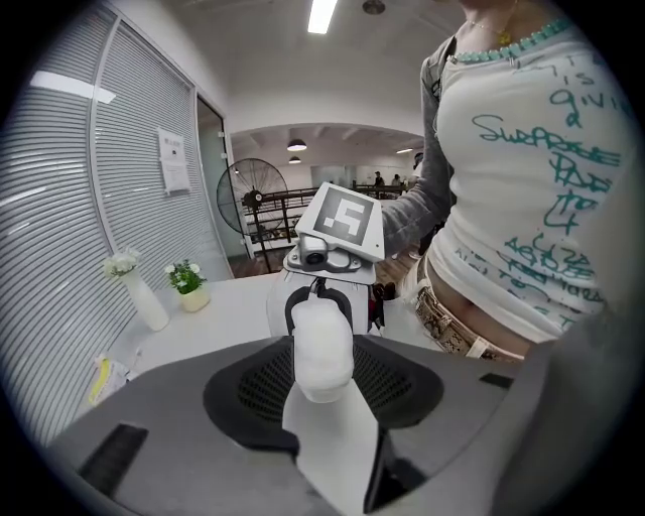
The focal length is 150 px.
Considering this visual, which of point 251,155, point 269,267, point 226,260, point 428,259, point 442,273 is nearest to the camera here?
point 442,273

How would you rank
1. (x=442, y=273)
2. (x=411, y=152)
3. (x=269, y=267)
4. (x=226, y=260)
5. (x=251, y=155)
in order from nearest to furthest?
(x=442, y=273)
(x=226, y=260)
(x=269, y=267)
(x=251, y=155)
(x=411, y=152)

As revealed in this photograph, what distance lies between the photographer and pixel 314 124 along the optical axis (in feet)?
6.722

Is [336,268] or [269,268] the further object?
[269,268]

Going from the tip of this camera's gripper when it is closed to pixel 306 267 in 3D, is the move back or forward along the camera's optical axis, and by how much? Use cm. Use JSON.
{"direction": "forward", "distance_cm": 4.5}

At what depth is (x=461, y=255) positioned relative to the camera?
0.131m

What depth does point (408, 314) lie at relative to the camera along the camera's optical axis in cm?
20.5

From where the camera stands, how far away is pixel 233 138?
1995 mm

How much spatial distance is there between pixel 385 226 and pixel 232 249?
2.770 m

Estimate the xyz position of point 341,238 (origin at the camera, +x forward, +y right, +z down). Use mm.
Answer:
(146, 17, -19)

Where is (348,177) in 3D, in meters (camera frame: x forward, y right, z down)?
(3.674, 0.629, -2.098)

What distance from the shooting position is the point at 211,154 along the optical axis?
171.1 cm

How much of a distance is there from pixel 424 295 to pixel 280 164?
4081 mm

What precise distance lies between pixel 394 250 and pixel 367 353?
237 mm

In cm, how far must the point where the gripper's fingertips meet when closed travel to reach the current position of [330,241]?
7.8

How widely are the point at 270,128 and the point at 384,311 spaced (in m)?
2.976

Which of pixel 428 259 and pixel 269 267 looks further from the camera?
pixel 269 267

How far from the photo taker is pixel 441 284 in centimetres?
15.3

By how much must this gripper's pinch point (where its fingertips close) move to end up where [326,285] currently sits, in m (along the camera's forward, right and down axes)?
(0.049, -0.006, -0.024)

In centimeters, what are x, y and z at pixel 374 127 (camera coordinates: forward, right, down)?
(219.4, 91.9, -239.3)

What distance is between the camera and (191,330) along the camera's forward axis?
38.5cm

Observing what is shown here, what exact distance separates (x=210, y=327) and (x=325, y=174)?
3.964 metres

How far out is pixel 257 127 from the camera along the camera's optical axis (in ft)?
6.040

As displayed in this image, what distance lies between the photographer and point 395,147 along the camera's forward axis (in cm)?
344.8

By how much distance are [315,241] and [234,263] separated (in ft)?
9.322

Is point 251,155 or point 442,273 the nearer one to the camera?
point 442,273

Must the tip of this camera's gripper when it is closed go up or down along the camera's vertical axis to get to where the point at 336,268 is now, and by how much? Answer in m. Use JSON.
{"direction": "up", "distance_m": 0.042}
